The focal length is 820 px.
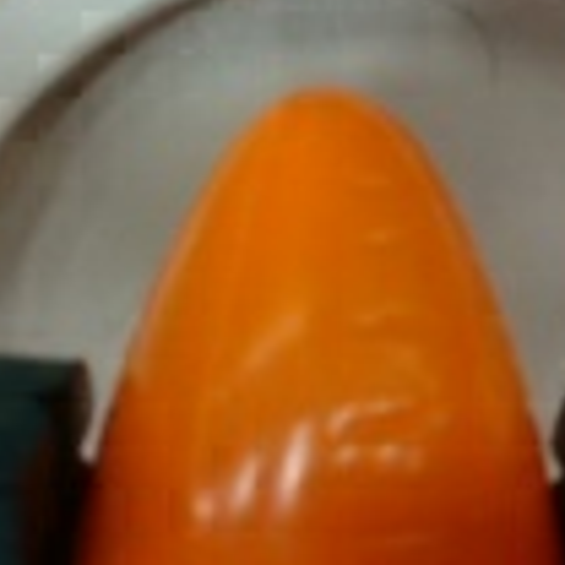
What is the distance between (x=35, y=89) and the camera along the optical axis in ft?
0.325

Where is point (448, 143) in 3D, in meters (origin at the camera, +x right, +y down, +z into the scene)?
(0.020, -0.017, 0.100)

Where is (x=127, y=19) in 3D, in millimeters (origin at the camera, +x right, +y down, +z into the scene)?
(-18, -30, 97)

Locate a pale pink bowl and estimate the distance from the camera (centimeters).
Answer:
(73, 116), 10.2 centimeters

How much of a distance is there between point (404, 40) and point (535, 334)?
4.0 cm

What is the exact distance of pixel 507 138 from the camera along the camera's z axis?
0.324 ft

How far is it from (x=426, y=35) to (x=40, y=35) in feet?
0.144

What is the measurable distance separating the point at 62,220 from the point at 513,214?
57 mm

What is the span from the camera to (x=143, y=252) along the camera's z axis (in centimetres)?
10.8

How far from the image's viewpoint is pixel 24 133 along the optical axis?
0.101 meters

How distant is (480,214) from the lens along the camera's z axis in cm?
10.2

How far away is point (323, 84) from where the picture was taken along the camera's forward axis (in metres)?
0.099

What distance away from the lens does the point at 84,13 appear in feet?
0.316

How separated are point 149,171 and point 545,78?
4.9cm

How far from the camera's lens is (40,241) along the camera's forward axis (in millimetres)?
108
